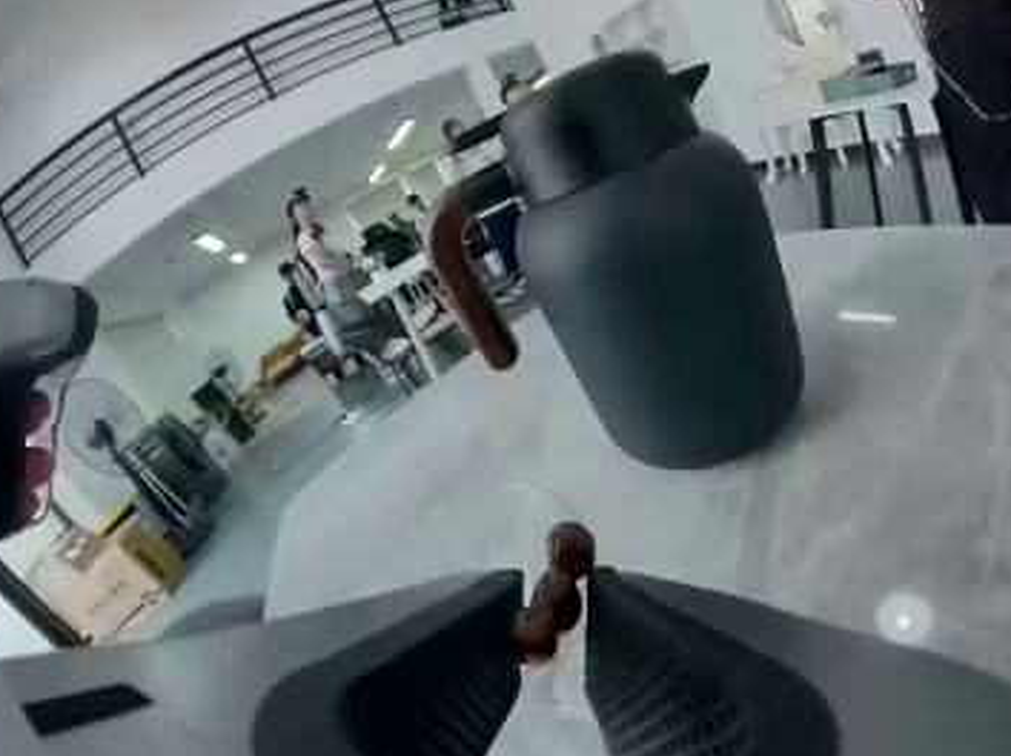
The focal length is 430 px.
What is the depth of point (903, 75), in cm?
96.8
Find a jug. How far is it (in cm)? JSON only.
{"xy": [645, 244], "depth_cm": 16.8}
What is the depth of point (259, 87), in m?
3.313
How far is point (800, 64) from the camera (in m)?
2.530
